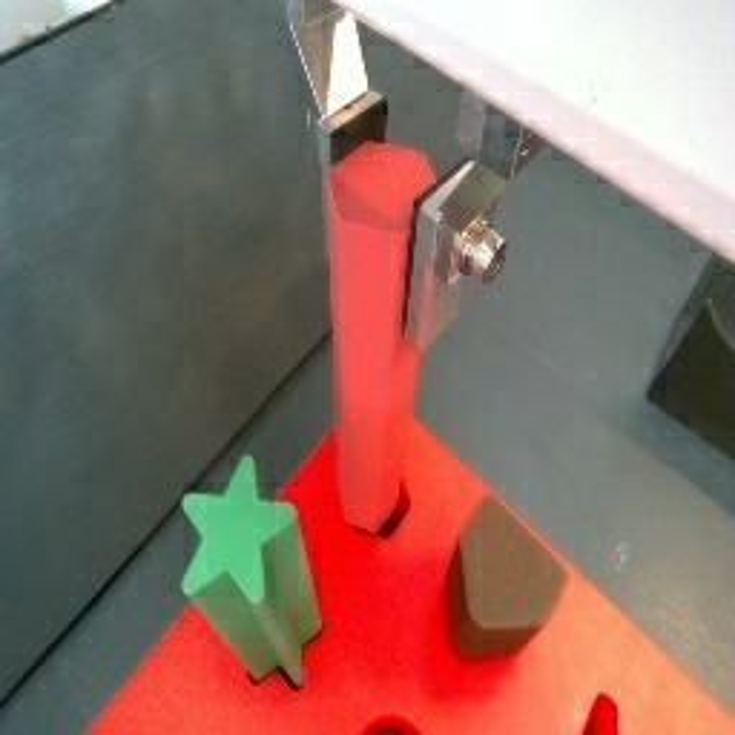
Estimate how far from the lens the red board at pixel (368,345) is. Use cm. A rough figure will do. 15
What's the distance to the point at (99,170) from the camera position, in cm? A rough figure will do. 27
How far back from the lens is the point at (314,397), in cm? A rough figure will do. 34
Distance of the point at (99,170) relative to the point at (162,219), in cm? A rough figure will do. 4
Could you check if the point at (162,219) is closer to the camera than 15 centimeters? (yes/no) no
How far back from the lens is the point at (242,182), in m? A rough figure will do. 0.31
